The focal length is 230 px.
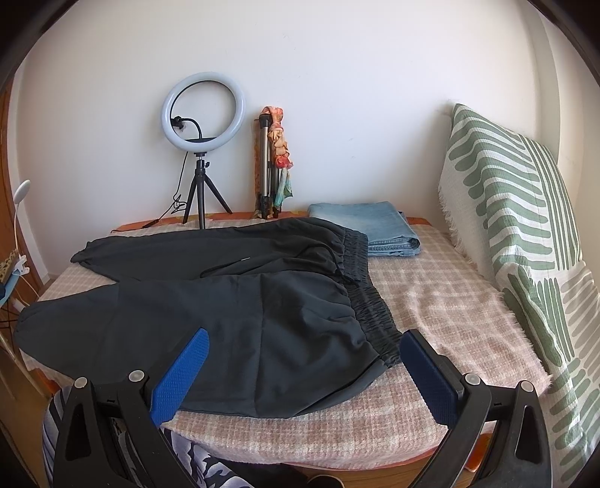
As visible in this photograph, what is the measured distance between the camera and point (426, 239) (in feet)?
1.836

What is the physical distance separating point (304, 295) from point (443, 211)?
20.42 inches

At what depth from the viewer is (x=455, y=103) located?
1.649 ft

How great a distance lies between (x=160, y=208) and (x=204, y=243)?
0.383 m

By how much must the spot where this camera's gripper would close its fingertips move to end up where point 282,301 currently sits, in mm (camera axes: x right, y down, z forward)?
(-30, 25, 197)

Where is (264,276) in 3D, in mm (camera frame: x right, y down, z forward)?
(-60, 28, 360)

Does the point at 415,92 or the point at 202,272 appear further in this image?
the point at 415,92

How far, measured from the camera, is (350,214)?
1.965 ft

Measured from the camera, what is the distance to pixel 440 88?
48.3 centimetres

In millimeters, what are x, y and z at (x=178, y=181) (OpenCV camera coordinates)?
(-417, -261, 663)

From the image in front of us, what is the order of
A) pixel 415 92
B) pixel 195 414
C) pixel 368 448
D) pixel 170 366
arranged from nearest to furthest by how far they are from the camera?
pixel 170 366 < pixel 368 448 < pixel 195 414 < pixel 415 92

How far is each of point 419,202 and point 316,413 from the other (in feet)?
2.351

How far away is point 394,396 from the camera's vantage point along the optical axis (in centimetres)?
22.1

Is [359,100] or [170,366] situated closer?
[170,366]

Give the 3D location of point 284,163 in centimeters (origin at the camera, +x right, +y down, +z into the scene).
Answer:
(-4.8, -25.5, 58.2)

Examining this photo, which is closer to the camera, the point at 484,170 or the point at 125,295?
the point at 125,295

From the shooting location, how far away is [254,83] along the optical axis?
511 millimetres

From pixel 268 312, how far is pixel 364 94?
631mm

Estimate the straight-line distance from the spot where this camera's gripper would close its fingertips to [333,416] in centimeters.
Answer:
15.9

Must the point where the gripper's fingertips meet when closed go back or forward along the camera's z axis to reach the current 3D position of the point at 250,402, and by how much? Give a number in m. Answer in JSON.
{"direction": "forward", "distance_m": 0.084}

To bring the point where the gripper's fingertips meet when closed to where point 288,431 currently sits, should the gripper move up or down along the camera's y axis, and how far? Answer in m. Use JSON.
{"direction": "down", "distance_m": 0.144}

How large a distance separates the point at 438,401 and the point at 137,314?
0.406 metres

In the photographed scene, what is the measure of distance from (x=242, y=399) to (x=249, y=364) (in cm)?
5.0

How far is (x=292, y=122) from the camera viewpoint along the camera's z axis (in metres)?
0.580

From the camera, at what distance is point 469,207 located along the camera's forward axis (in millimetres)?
497

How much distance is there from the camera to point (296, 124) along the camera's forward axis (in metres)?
0.583

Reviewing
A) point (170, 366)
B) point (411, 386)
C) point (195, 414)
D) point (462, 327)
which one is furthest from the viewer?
point (462, 327)
